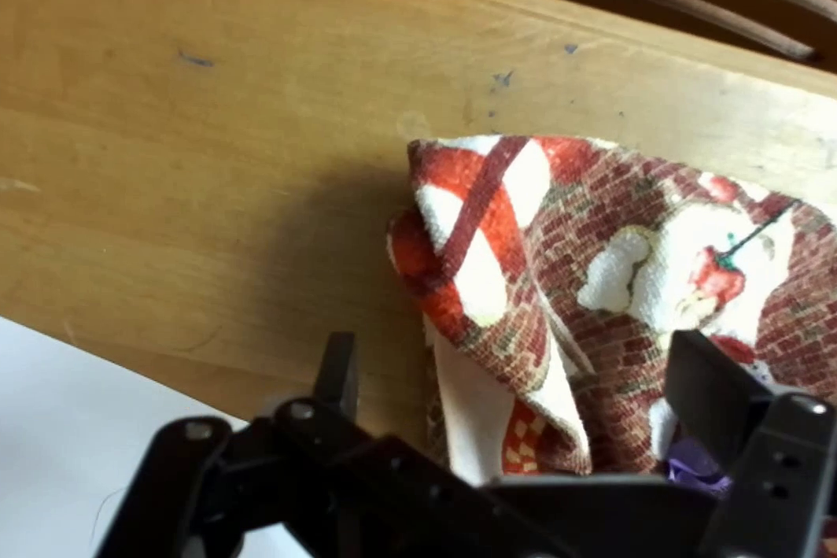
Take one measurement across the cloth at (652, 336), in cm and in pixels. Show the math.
Actual size: about 12.5 cm
Edge pixels: (641, 154), (661, 460)
Size in pixels = sqrt((661 - 641)^2 + (460 - 154)^2) = 307 px
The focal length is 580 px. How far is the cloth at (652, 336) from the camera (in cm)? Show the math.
Depth = focal length * actual size / size in pixels = 580 * 12.5 / 307 = 23.6 cm
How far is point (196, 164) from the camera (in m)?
0.243
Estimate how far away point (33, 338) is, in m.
0.252
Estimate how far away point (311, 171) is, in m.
0.246
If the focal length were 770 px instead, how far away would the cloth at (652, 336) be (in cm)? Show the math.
Depth = focal length * actual size / size in pixels = 770 * 12.5 / 307 = 31.4 cm
